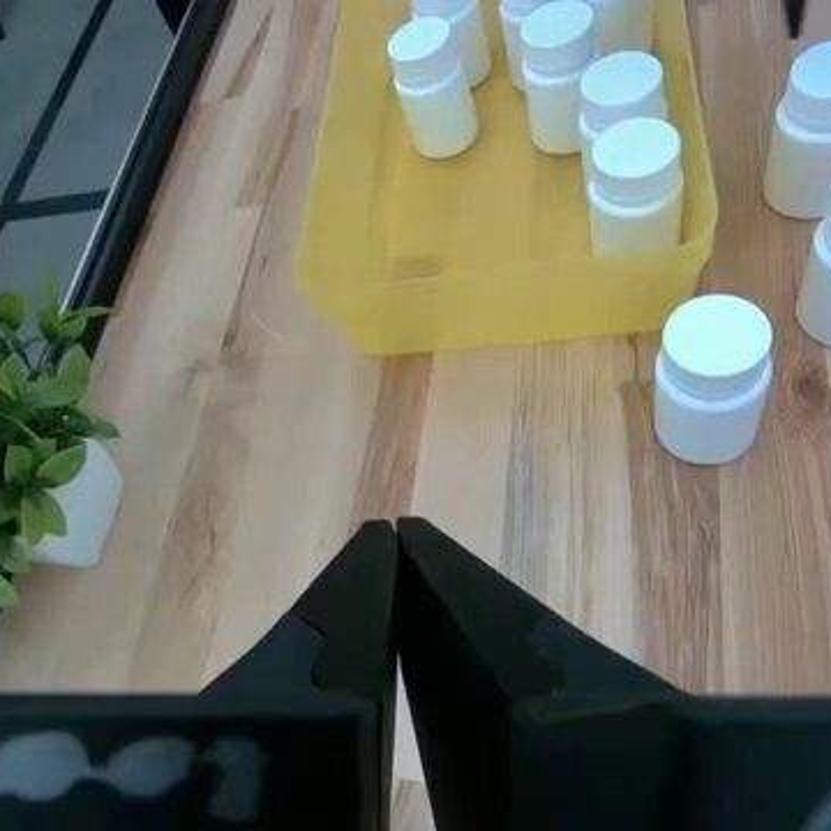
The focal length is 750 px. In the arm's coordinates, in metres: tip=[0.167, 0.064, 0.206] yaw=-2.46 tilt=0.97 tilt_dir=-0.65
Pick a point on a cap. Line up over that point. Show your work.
Cap: pixel (571, 33)
Going straight down, the gripper lands at: (554, 772)
Gap right in the image ≈ 0.067 m
Gap up in the image ≈ 0.313 m
Image right, in the arm's axes = (cos(yaw), sin(yaw)) = (cos(-2.46), sin(-2.46)) = (-0.777, -0.630)
Image up, in the arm's axes = (-sin(yaw), cos(yaw)) = (0.630, -0.777)
Move = gap right * image right + gap up * image up = 0.067 * (-0.777, -0.630) + 0.313 * (0.630, -0.777) = (0.145, -0.285) m
New position = tip + move = (0.167, 0.064) + (0.145, -0.285) = (0.312, -0.221) m
Distance to move = sqrt(0.145^2 + (-0.285)^2) = 0.320 m
Lined up to begin with (within 0.02 m)? 0.320 >= 0.02, so no
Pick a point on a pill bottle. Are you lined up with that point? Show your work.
Pill bottle: pixel (714, 365)
Going straight down, the gripper lands at: (554, 772)
Gap right in the image ≈ 0.081 m
Gap up in the image ≈ 0.116 m
Image right, in the arm's axes = (cos(yaw), sin(yaw)) = (cos(-2.46), sin(-2.46)) = (-0.777, -0.630)
Image up, in the arm's axes = (-sin(yaw), cos(yaw)) = (0.630, -0.777)
Move = gap right * image right + gap up * image up = 0.081 * (-0.777, -0.630) + 0.116 * (0.630, -0.777) = (0.010, -0.141) m
New position = tip + move = (0.167, 0.064) + (0.010, -0.141) = (0.177, -0.077) m
Distance to move = sqrt(0.010^2 + (-0.141)^2) = 0.141 m
Lined up (within 0.02 m)? 0.141 >= 0.02, so no
